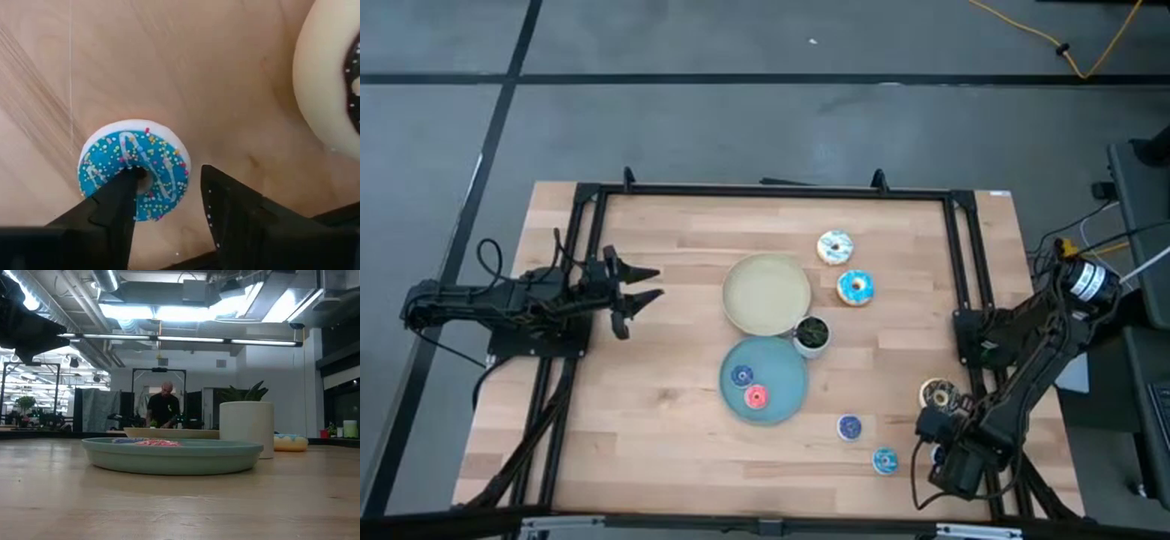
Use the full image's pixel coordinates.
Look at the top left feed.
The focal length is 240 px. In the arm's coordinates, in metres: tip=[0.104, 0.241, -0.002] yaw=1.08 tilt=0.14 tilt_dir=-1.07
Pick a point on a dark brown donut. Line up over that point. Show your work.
Dark brown donut: at (350, 78)
Spot straight below the gripper: (173, 175)
Offset right in the picture ~ 0.047 m
Offset up in the picture ~ 0.049 m
Picture right, in the arm's axes = (cos(yaw), sin(yaw)) = (cos(1.08), sin(1.08)) = (0.471, 0.882)
Picture up, in the arm's axes = (-sin(yaw), cos(yaw)) = (-0.882, 0.471)
Move = offset right * picture right + offset up * picture up = 0.047 * (0.471, 0.882) + 0.049 * (-0.882, 0.471) = (-0.021, 0.065) m
Target = tip + move = (0.104, 0.241) + (-0.021, 0.065) = (0.083, 0.306) m
Length of the move = sqrt((-0.021)**2 + 0.065**2) = 0.068 m
Lined up before moving (within 0.02 m)? 0.068 >= 0.02, so no
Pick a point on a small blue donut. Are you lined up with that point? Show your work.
Small blue donut: at (163, 163)
Spot straight below the gripper: (173, 175)
Offset right in the picture ~ -0.005 m
Offset up in the picture ~ 0.013 m
Picture right, in the arm's axes = (cos(yaw), sin(yaw)) = (cos(1.08), sin(1.08)) = (0.471, 0.882)
Picture up, in the arm's axes = (-sin(yaw), cos(yaw)) = (-0.882, 0.471)
Move = offset right * picture right + offset up * picture up = -0.005 * (0.471, 0.882) + 0.013 * (-0.882, 0.471) = (-0.014, 0.002) m
Target = tip + move = (0.104, 0.241) + (-0.014, 0.002) = (0.090, 0.243) m
Length of the move = sqrt((-0.014)**2 + 0.002**2) = 0.014 m
Lined up (within 0.02 m)? 0.014 < 0.02, so yes
